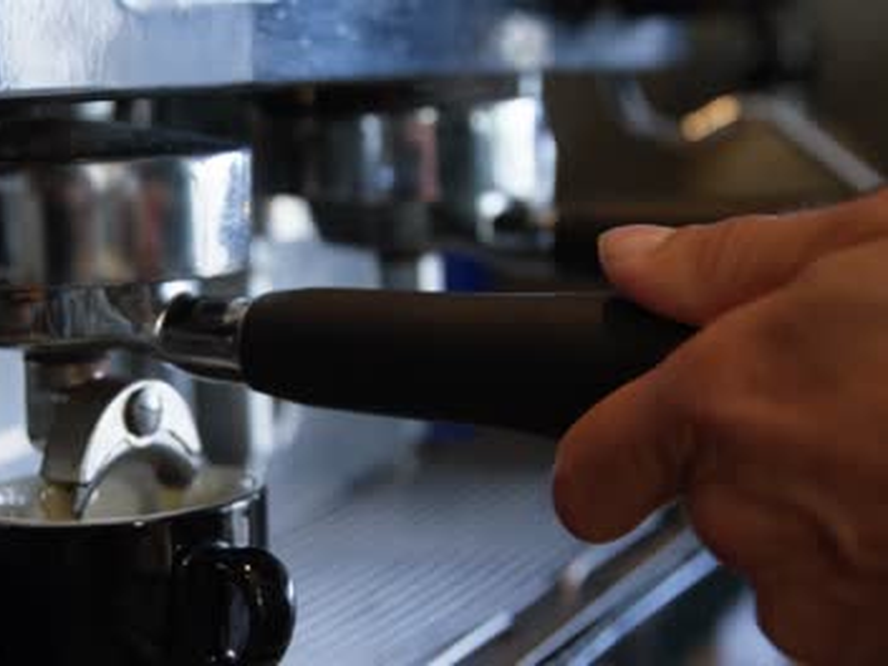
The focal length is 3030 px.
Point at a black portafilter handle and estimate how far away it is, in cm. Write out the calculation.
Position in the image: (427, 351)
Edges: (165, 341), (664, 356)
Size in pixels = sqrt((664 - 165)^2 + (356 - 341)^2) = 499 px
Physical size: about 10.0 cm
Distance = focal length * physical size / size in pixels = 3030 * 10.0 / 499 = 60.7 cm
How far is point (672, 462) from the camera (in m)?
0.560
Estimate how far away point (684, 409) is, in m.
0.551
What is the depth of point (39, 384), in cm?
73.8
